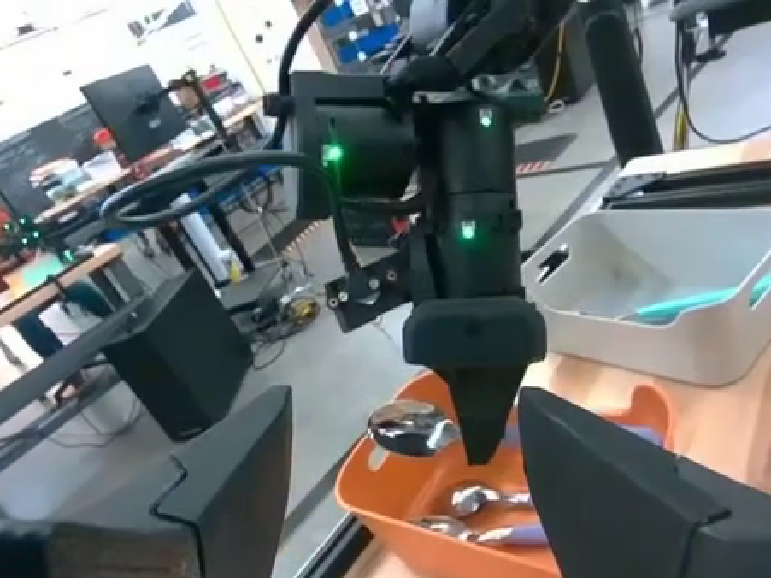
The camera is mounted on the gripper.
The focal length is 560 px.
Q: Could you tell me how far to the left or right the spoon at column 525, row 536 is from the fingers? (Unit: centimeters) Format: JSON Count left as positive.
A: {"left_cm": -10.2}
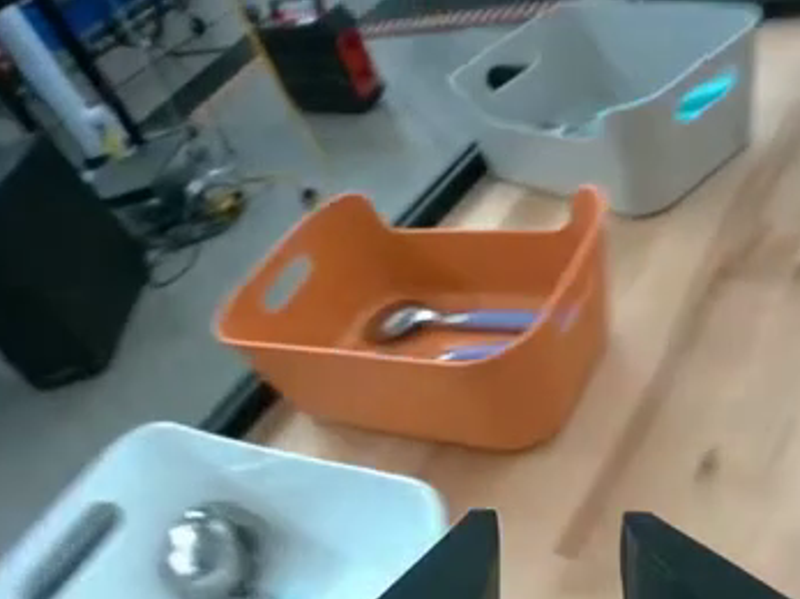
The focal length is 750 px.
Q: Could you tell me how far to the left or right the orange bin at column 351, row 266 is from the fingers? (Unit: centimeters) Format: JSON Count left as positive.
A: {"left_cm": 10.4}
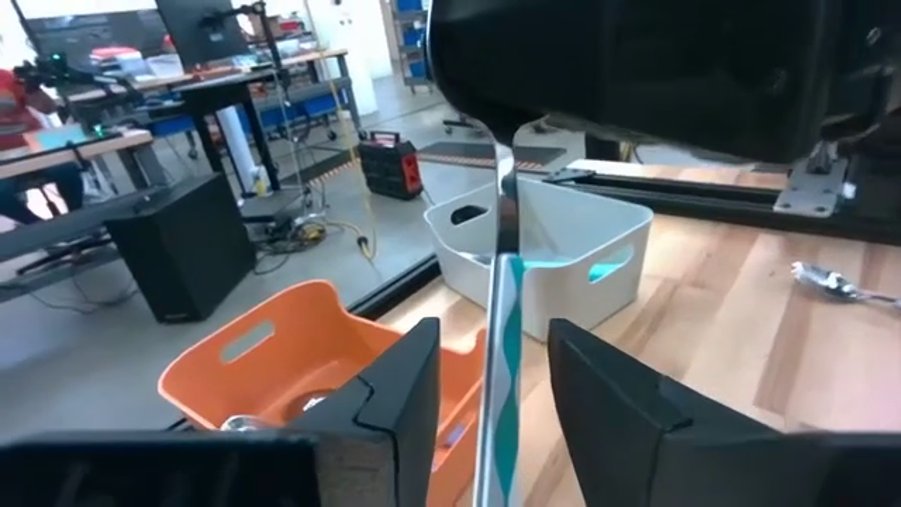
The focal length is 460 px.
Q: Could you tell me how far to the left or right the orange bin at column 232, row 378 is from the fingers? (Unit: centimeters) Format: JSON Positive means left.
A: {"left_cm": 17.6}
